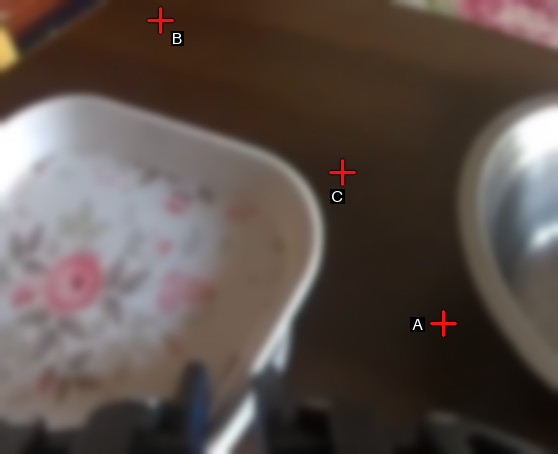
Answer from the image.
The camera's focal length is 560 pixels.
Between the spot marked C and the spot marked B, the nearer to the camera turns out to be the spot marked C.
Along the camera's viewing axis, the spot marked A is 222 millimeters out.
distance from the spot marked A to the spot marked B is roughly 326 millimeters
